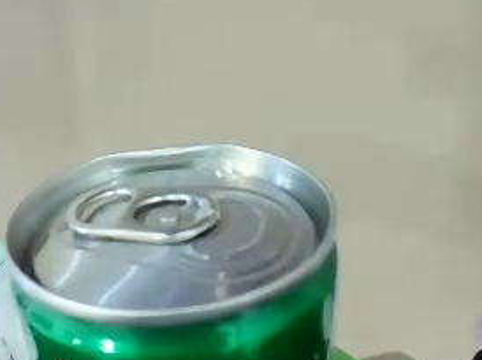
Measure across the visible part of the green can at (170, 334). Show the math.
Actual size ≈ 4.7 cm
Opposite edges: (31, 340), (331, 328)
Apparent size = √((331 - 31)² + (340 - 328)²) = 300 px
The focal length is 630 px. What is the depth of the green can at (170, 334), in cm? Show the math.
Depth = focal length × actual size / apparent size = 630 × 4.7 / 300 = 9.9 cm
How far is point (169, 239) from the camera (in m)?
0.098
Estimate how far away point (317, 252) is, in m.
0.093
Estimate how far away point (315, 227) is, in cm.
9.9
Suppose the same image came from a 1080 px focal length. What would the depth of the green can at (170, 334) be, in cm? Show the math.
Depth = focal length × actual size / apparent size = 1080 × 4.7 / 300 = 16.9 cm
